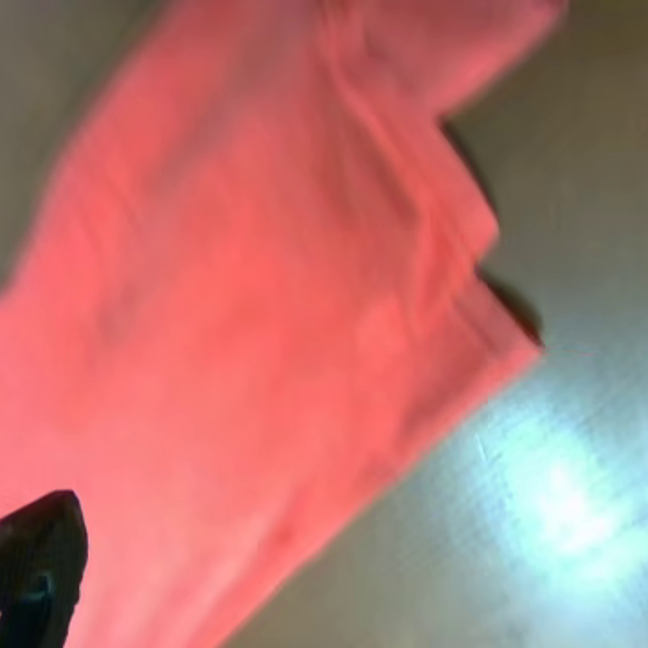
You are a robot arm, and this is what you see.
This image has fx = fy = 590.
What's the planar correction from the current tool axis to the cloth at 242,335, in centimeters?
The gripper should go 5 centimeters left and 4 centimeters down.
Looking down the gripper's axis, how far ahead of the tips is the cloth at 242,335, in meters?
That'd be 0.15 meters.
